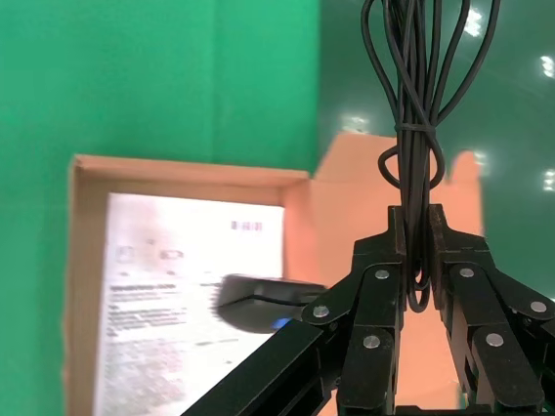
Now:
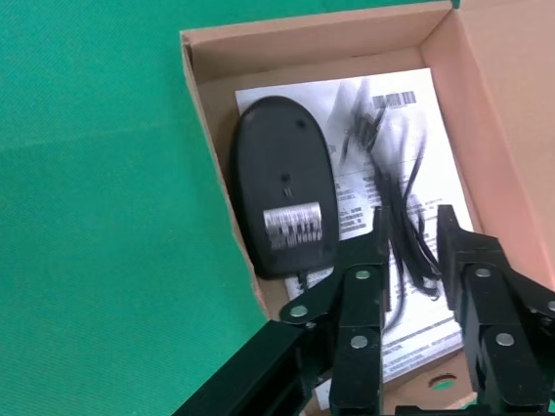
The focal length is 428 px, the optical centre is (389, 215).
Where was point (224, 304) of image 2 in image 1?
[34, 371]
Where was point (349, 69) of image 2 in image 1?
[216, 195]
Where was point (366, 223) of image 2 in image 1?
[193, 320]
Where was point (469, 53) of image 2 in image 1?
[308, 214]
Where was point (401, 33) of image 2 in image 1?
[264, 182]
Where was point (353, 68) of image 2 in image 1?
[220, 194]
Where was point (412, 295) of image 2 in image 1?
hidden
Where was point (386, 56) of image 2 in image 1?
[251, 190]
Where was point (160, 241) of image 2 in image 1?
out of view
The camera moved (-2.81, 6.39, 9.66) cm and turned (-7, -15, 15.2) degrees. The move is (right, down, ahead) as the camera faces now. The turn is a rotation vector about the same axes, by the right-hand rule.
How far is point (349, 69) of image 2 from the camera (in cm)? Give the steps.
Same point in image 1: (216, 195)
Lens distortion: small
Corrected for the turn = (216, 195) rotated by (7, 15, -15.2) degrees = (329, 175)
Shift in y = 175 - 69 = 106 px
Pixels from centre = 175 - 215 = -40 px
Depth = (focal length · move down - pixels from centre · move ahead) / shift = (428 · 6.39 - (-40) · 9.66) / 106 = (2734.92 - (-386.4)) / 106 = 3121.32 / 106 = 29.4 cm
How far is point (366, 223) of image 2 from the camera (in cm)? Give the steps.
Same point in image 1: (193, 320)
Lens distortion: small
Corrected for the turn = (193, 320) rotated by (7, 15, -15.2) degrees = (342, 290)
Shift in y = 290 - 223 = 67 px
Pixels from centre = 290 - 215 = 75 px
Depth = (focal length · move down - pixels from centre · move ahead) / shift = (428 · 6.39 - 75 · 9.66) / 67 = (2734.92 - 724.5) / 67 = 2010.42 / 67 = 30.0 cm
